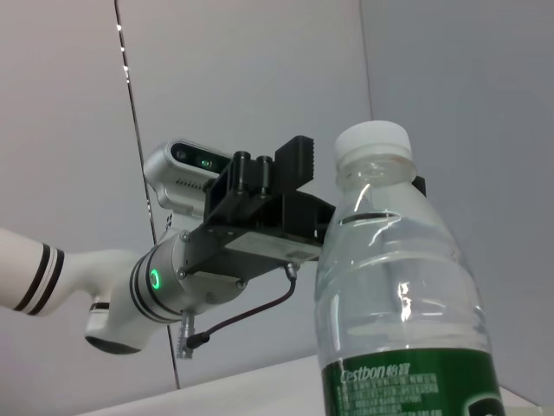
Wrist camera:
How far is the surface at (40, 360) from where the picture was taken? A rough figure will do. 0.72m.
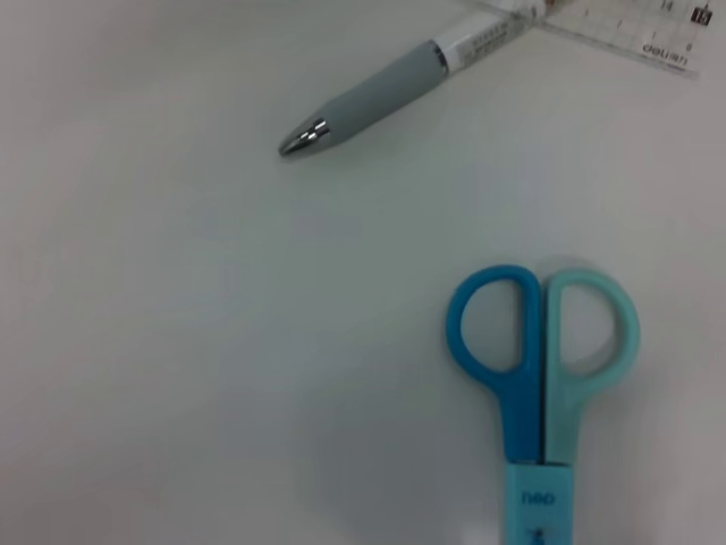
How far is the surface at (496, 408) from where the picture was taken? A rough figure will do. 0.19m.
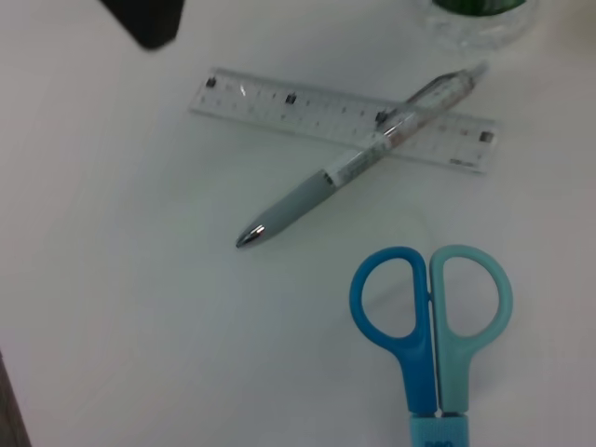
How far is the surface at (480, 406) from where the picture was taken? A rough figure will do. 0.23m.
